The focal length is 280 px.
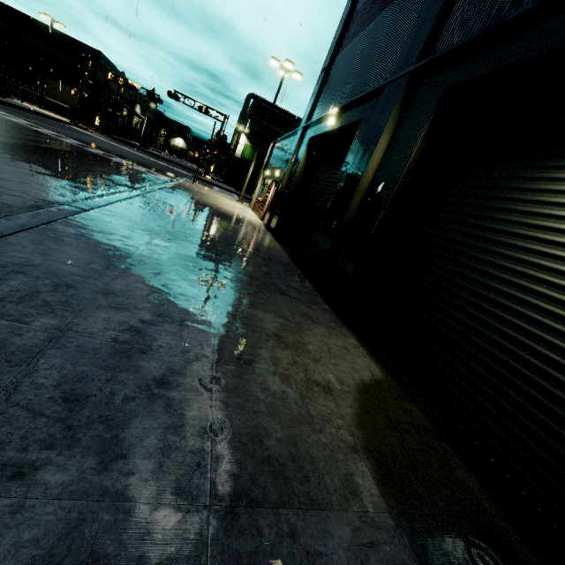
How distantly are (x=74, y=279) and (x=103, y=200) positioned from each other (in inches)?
168

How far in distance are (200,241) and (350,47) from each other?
10.1 m

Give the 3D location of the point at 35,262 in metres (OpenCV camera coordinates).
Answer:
(-2.66, -0.21, 3.05)

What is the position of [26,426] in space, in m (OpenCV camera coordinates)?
(-1.39, 0.78, 1.53)

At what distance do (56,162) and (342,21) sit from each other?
1274 centimetres

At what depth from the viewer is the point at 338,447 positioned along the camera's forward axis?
230 centimetres

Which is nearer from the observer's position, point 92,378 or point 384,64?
point 92,378

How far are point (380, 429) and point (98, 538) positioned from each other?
7.59 feet

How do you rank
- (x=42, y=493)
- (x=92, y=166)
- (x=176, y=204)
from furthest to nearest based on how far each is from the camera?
(x=92, y=166)
(x=176, y=204)
(x=42, y=493)

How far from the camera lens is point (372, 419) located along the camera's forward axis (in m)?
2.82

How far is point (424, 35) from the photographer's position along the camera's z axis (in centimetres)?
568

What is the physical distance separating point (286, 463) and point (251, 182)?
51093 mm

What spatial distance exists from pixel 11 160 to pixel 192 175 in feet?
110

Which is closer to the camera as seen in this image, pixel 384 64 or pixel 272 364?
pixel 272 364

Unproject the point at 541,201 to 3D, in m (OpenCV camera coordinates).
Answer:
(3.01, -0.94, 3.28)

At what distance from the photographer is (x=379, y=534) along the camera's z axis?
69.0 inches

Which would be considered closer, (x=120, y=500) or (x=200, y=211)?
(x=120, y=500)

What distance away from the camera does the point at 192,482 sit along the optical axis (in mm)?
1602

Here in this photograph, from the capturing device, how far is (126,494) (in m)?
1.42

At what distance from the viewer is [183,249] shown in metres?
5.52

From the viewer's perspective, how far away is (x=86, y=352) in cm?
217

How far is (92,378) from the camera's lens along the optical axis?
6.49 ft

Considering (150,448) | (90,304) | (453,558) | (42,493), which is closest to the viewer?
(42,493)
